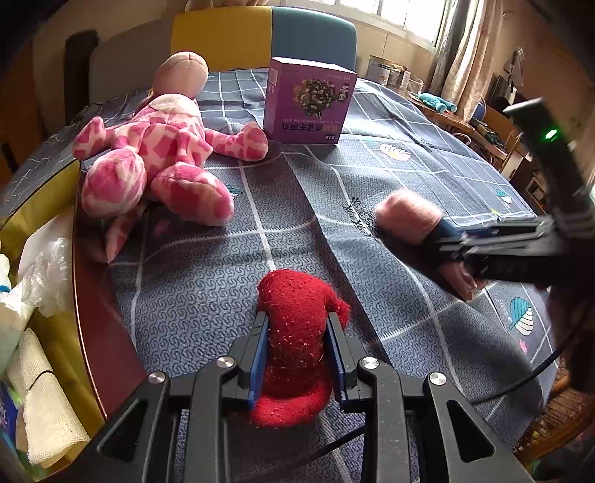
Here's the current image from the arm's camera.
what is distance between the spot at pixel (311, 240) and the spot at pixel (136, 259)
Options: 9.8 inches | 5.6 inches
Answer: 5.6 inches
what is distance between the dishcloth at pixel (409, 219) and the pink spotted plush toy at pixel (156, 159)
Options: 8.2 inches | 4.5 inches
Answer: 8.2 inches
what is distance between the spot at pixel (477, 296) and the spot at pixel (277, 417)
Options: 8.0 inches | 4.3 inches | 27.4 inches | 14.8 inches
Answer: 8.0 inches
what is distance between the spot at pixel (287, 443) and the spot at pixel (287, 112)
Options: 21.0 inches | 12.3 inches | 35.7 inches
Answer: 12.3 inches
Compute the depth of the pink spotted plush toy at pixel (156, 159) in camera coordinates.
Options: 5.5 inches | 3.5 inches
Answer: 5.5 inches
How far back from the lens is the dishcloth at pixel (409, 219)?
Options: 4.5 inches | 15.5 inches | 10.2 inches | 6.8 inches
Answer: 6.8 inches
